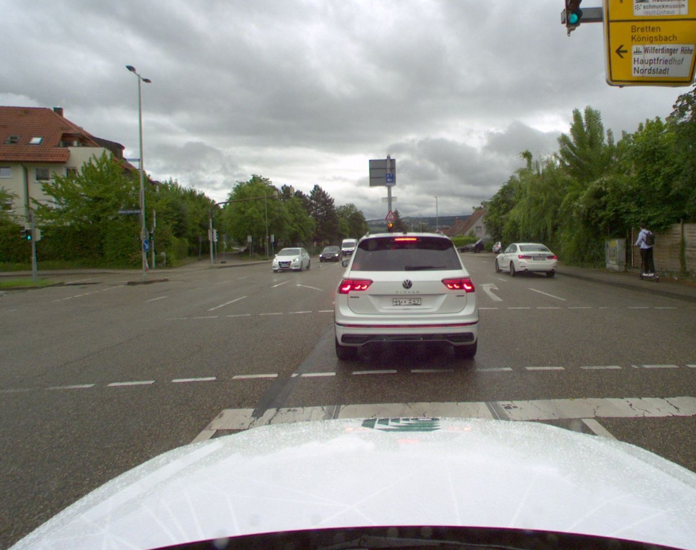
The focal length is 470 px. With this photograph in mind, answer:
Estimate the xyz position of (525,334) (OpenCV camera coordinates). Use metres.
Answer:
(2.91, 0.94, 7.53)

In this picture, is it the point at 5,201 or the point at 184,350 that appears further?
the point at 5,201

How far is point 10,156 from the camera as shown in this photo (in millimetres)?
41188

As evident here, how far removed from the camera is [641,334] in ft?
24.0

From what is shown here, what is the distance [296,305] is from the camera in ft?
39.5

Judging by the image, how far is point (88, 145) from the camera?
152 ft

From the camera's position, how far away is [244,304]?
42.8ft

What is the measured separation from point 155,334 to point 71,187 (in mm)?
30236

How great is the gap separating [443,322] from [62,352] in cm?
615

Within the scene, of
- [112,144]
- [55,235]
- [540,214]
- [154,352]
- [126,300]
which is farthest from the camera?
[112,144]

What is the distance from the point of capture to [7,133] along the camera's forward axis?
4331 cm

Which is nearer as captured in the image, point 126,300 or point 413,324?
point 413,324

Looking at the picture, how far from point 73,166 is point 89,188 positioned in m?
4.70

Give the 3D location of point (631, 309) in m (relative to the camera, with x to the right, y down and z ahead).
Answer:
(6.30, 0.75, 9.99)

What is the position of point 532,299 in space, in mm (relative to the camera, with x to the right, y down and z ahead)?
(4762, 600, 11785)

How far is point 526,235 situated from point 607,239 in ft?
63.6

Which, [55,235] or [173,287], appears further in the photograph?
[55,235]

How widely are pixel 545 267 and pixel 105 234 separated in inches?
1223

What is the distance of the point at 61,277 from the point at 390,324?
3210cm

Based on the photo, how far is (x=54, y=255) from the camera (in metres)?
36.3

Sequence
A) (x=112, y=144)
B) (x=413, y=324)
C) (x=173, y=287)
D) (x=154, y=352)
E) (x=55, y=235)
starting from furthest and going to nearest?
1. (x=112, y=144)
2. (x=55, y=235)
3. (x=173, y=287)
4. (x=154, y=352)
5. (x=413, y=324)

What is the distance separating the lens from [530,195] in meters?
31.7

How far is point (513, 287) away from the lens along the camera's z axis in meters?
15.0
